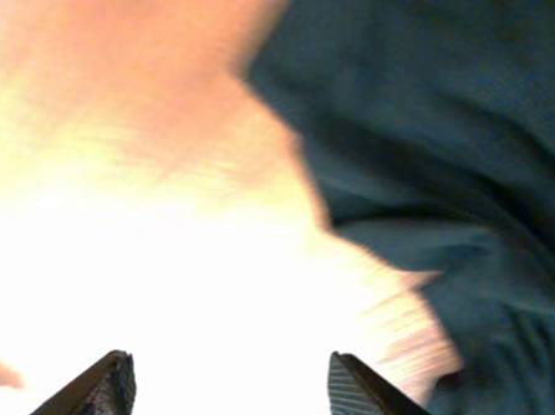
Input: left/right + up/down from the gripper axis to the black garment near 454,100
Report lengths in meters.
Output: About 0.11m to the right and 0.04m up.
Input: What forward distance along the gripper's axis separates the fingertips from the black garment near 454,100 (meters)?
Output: About 0.14m.
